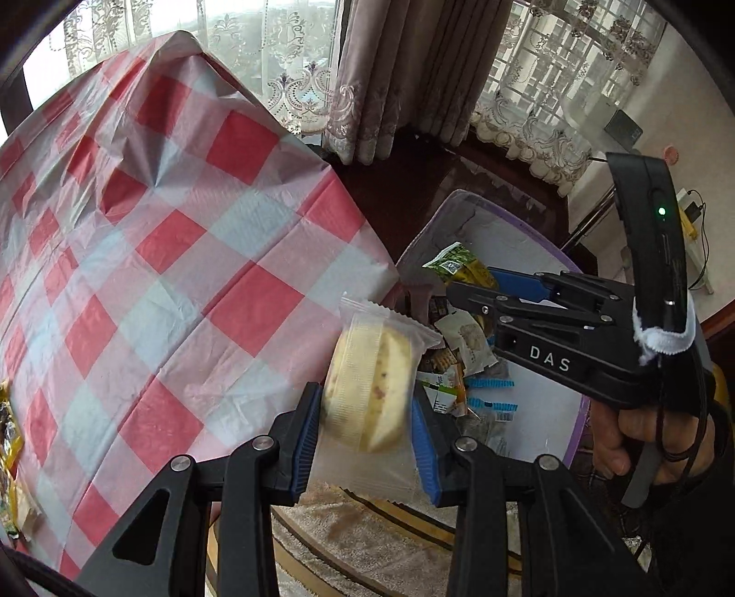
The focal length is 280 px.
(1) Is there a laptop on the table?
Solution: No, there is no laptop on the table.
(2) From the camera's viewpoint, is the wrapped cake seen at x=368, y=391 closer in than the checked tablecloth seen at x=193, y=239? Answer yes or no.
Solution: Yes
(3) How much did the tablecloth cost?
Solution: I can't tell the tablecloth's price from the photo.
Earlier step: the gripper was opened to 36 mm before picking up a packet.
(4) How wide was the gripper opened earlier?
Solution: 36 mm
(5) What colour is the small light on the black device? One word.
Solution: Green
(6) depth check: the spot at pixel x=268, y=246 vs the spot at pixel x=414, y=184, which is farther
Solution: The spot at pixel x=414, y=184
